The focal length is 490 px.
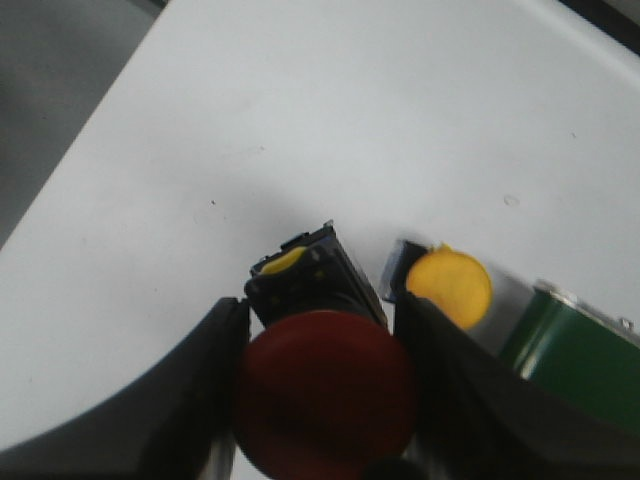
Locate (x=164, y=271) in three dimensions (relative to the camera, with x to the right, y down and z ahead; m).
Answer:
(-0.089, 0.031, 0.280)

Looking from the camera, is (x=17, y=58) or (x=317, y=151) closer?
(x=317, y=151)

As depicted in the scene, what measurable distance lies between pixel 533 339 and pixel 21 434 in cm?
27.7

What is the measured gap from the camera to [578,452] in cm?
6.1

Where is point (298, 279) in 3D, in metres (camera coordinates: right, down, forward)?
(-0.006, 0.017, 0.135)

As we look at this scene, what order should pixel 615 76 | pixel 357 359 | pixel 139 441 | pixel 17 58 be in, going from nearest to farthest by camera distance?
pixel 139 441 → pixel 357 359 → pixel 615 76 → pixel 17 58

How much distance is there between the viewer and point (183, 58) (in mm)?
280

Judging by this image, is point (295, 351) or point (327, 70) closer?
point (295, 351)

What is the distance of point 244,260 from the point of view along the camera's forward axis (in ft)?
0.930

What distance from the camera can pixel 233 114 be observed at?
0.926 ft

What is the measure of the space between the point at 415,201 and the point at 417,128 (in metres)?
0.043

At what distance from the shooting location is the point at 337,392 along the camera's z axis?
0.318 ft

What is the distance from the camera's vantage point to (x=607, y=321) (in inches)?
8.82

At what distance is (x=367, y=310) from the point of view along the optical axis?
0.137 m

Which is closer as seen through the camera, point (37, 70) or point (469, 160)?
point (469, 160)

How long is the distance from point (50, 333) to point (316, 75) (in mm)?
209

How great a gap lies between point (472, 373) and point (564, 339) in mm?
165

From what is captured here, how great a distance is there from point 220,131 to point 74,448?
235 mm

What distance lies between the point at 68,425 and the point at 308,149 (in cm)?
22.8

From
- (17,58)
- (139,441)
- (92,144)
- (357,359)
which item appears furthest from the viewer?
(17,58)

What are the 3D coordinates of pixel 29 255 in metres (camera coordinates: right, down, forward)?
(-0.162, 0.021, 0.275)

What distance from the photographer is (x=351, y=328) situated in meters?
0.100

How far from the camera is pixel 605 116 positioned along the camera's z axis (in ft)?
0.975
